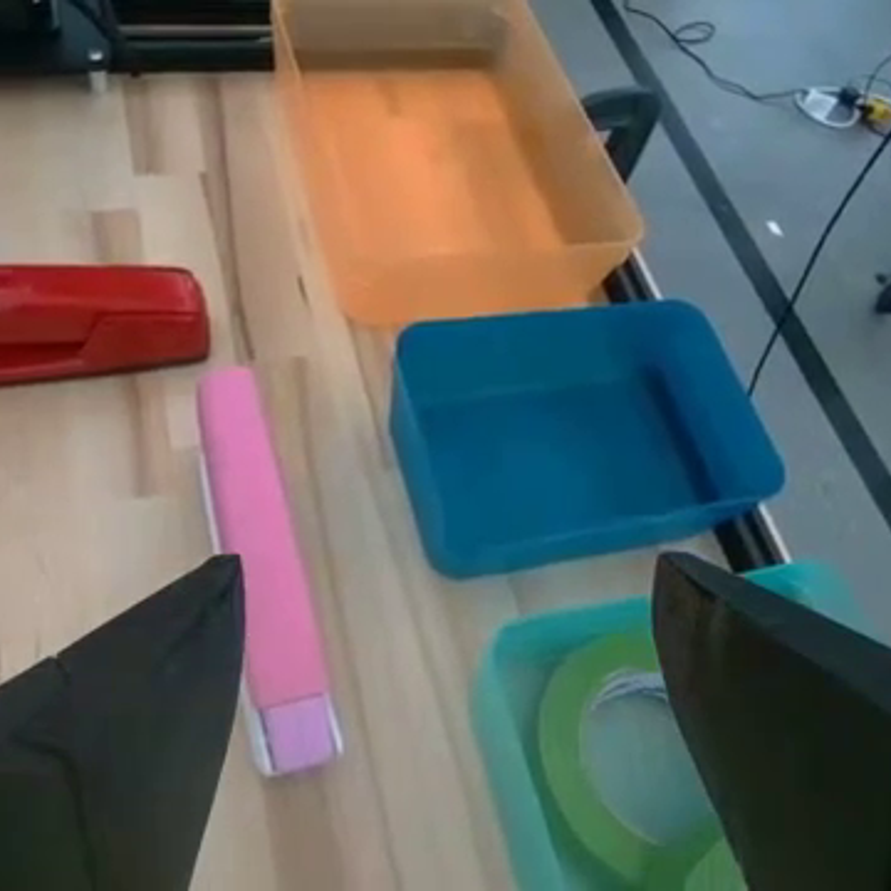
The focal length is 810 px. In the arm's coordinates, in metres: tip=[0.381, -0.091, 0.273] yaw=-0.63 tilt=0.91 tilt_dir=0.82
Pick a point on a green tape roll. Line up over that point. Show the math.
Green tape roll: pixel (637, 728)
Going straight down, the gripper lands at: (301, 827)
Gap right in the image ≈ 0.161 m
Gap up in the image ≈ 0.047 m
Image right, in the arm's axes = (cos(yaw), sin(yaw)) = (cos(-0.63), sin(-0.63)) = (0.808, -0.589)
Image up, in the arm's axes = (-sin(yaw), cos(yaw)) = (0.589, 0.808)
Move = gap right · image right + gap up · image up = 0.161 · (0.808, -0.589) + 0.047 · (0.589, 0.808) = (0.158, -0.057) m
Goal = tip + move = (0.381, -0.091) + (0.158, -0.057) = (0.539, -0.148) m
Length of the move = √(0.158² + (-0.057)²) = 0.168 m
Lined up to begin with (within 0.02 m)? 0.168 ≥ 0.02, so no
